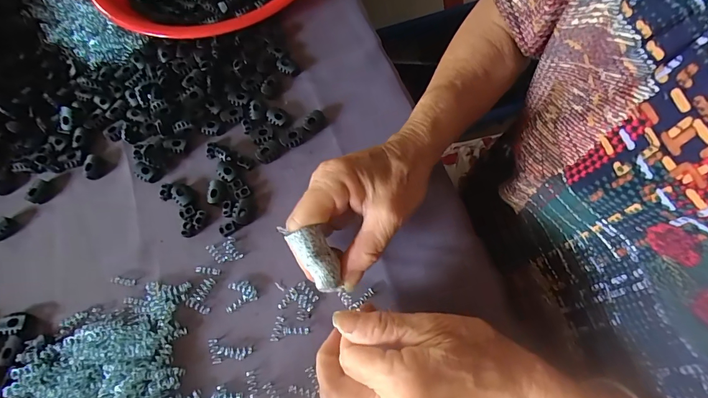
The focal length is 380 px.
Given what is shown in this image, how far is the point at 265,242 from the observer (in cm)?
31.6

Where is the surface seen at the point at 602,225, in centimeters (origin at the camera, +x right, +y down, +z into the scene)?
(15.4, 1.6, 23.4)

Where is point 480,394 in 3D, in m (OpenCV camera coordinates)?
(0.070, 0.108, 0.211)

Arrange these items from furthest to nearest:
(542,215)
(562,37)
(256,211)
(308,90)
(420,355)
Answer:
(308,90), (256,211), (542,215), (562,37), (420,355)

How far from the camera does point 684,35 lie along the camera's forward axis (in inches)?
6.77

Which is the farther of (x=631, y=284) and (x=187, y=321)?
(x=187, y=321)

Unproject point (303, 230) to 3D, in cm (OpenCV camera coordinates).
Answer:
(-3.0, 1.9, 23.1)

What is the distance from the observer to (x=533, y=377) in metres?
0.217

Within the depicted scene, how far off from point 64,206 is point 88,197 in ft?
0.072

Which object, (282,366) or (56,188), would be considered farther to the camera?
(56,188)

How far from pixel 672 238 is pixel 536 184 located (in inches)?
3.45

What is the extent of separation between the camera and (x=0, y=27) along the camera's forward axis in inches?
15.14

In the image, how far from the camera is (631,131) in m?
0.196

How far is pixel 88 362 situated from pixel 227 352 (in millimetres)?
97

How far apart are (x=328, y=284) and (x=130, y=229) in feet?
0.642

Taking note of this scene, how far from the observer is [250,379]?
10.96 inches

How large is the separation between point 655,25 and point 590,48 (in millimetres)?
55

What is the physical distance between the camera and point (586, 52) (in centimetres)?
24.8

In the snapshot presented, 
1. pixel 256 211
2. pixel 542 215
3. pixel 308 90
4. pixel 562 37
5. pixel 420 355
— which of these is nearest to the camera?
pixel 420 355

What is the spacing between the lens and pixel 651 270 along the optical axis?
0.215m

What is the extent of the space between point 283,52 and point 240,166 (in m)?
0.128

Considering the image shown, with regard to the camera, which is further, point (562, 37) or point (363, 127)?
point (363, 127)

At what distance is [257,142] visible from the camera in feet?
1.138
